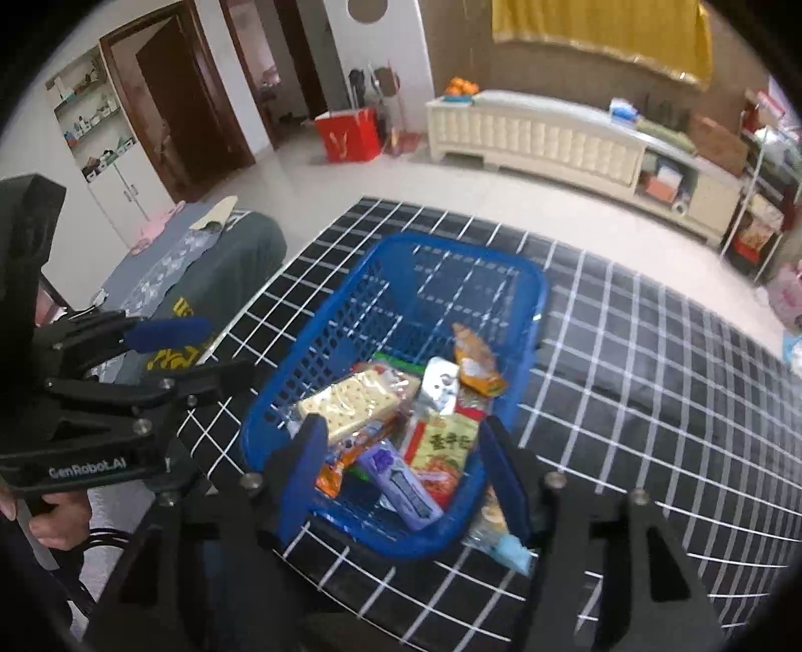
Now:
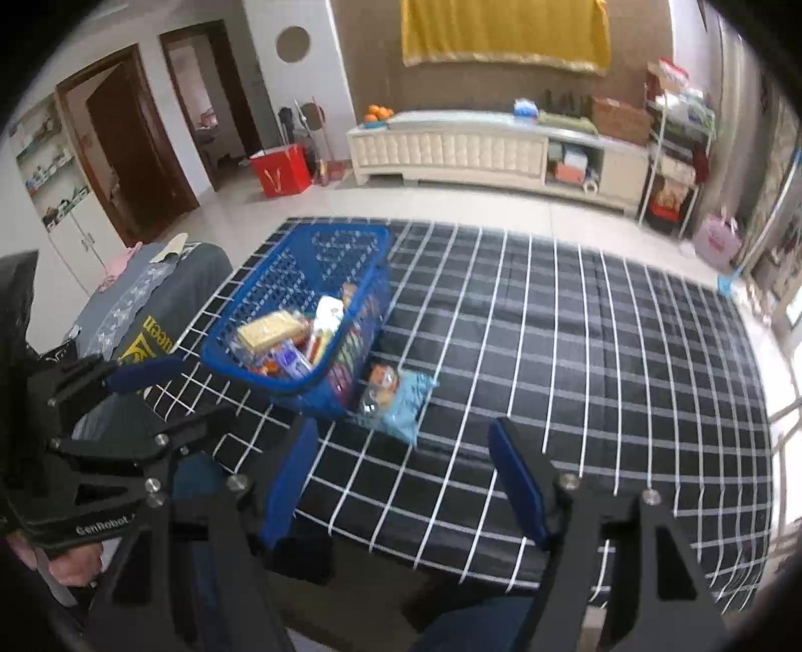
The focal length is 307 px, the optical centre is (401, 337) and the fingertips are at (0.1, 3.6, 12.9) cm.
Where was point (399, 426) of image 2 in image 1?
[513, 558]
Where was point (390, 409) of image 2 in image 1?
[505, 541]
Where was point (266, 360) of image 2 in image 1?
[342, 452]
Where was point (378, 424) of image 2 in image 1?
[488, 550]
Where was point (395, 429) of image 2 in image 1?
[508, 560]
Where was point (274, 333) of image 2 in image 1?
[357, 416]
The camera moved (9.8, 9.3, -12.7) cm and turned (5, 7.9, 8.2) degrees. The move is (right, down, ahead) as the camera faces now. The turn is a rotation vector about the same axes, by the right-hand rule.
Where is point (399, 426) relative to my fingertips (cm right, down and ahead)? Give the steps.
Match in image 1: (513, 558)
Lens distortion: too large to triangulate
Depth ≈ 30.9 cm
Right of the camera ≈ -0.2 cm
Down from the camera ≈ 9.2 cm
Offset = (right, down, depth) - fingertips = (-0.2, 9.2, 30.9) - (0.1, 3.6, 12.9) = (-0.3, 5.6, 18.0) cm
Between the fingers? no
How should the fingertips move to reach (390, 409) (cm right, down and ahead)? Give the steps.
Match in image 1: (505, 541)
Lens distortion: too large to triangulate
Depth ≈ 32.7 cm
Right of the camera = (x - centre x) · depth / focal length = (390 - 401) · 32.7 / 307 = -1.2 cm
Down from the camera = (y - centre y) · depth / focal length = (409 - 337) · 32.7 / 307 = 7.7 cm
Offset = (right, down, depth) - fingertips = (-1.2, 7.7, 32.7) - (0.1, 3.6, 12.9) = (-1.3, 4.1, 19.8) cm
Between the fingers? no
